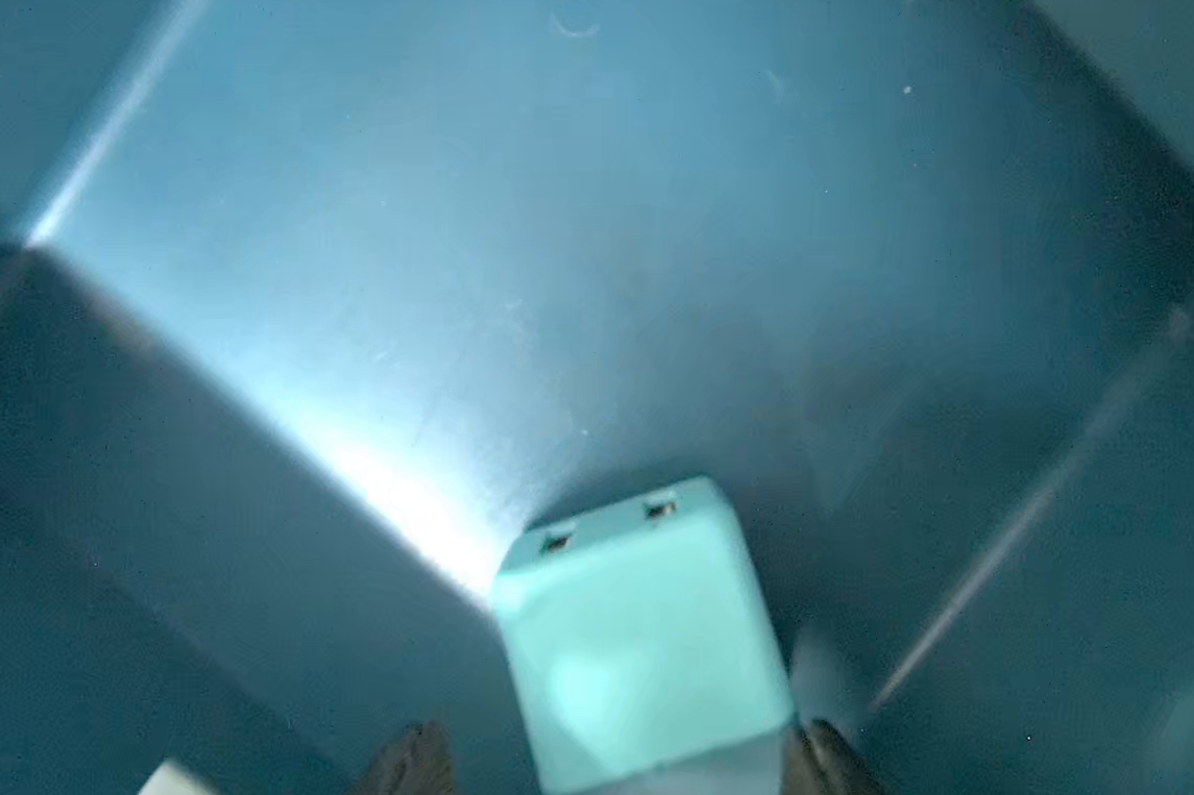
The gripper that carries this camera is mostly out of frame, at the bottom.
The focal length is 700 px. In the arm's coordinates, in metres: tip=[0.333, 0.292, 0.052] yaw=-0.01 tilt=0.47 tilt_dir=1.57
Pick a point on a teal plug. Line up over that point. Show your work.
Teal plug: pixel (641, 678)
Where the gripper would land: (618, 718)
Error right in the image ~ 0.004 m
Error up in the image ~ 0.005 m
Image right, in the arm's axes = (cos(yaw), sin(yaw)) = (cos(-0.01), sin(-0.01)) = (1.000, -0.010)
Image up, in the arm's axes = (-sin(yaw), cos(yaw)) = (0.010, 1.000)
Move = error right * image right + error up * image up = 0.004 * (1.000, -0.010) + 0.005 * (0.010, 1.000) = (0.004, 0.005) m
New position = tip + move = (0.333, 0.292) + (0.004, 0.005) = (0.337, 0.297) m
Length of the move = sqrt(0.004**2 + 0.005**2) = 0.006 m
Lined up before the move (within 0.02 m)? 0.006 < 0.02, so yes
